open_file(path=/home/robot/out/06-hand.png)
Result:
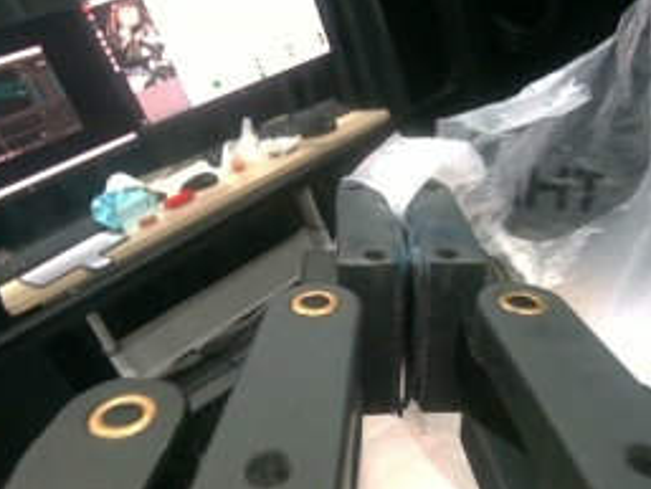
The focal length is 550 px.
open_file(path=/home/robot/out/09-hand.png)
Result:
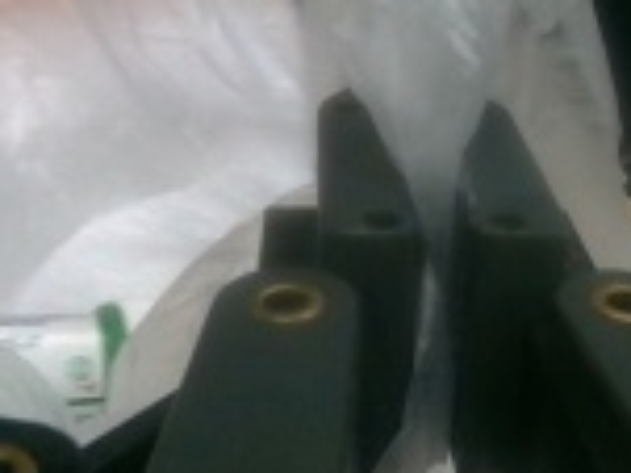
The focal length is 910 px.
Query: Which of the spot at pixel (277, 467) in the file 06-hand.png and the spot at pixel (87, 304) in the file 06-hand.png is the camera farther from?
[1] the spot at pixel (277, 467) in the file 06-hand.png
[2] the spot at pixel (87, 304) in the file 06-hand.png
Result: [2]
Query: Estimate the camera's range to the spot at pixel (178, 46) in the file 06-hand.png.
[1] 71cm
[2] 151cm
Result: [2]
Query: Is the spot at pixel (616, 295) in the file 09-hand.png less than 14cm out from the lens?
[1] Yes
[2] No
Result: [1]
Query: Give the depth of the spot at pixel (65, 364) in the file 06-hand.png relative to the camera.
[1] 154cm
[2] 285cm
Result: [1]
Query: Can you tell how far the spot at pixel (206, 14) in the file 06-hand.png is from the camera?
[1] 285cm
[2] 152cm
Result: [2]
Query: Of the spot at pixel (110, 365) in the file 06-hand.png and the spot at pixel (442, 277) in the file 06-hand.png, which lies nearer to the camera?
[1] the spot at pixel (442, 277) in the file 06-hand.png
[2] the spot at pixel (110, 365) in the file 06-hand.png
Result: [1]
